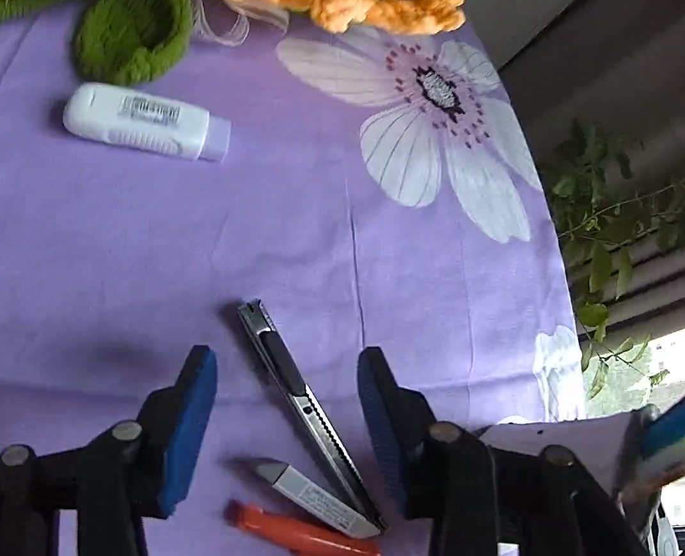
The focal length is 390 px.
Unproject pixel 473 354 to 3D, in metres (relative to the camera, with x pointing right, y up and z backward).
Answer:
(0.076, -0.044, -0.214)

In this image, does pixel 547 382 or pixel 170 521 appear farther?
pixel 547 382

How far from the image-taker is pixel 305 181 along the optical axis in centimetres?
19.3

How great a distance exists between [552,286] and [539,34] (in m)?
0.725

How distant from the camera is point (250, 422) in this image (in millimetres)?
147

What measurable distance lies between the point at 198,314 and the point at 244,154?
0.083 meters

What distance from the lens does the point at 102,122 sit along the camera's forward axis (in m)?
0.134

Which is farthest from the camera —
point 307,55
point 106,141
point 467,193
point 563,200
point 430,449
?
point 563,200

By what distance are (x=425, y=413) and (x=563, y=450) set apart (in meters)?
0.036

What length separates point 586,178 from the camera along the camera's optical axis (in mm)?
464

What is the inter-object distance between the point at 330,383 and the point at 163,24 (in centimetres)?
18.9

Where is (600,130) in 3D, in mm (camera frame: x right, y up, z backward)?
(364, 194, -430)

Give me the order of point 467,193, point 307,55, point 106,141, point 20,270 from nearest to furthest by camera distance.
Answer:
point 20,270
point 106,141
point 307,55
point 467,193

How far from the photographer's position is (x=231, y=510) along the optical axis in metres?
0.132

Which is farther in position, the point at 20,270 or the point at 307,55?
the point at 307,55

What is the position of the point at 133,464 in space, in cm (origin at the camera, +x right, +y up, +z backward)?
(-4.1, -3.9, -6.6)

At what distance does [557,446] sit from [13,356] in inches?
6.91

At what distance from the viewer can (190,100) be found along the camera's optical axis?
6.91 inches

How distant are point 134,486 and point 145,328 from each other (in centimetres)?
8.5

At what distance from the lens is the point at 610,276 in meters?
0.542

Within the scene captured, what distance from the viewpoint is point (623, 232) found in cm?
52.9

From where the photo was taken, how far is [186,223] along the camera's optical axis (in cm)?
15.7

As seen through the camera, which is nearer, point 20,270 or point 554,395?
point 20,270
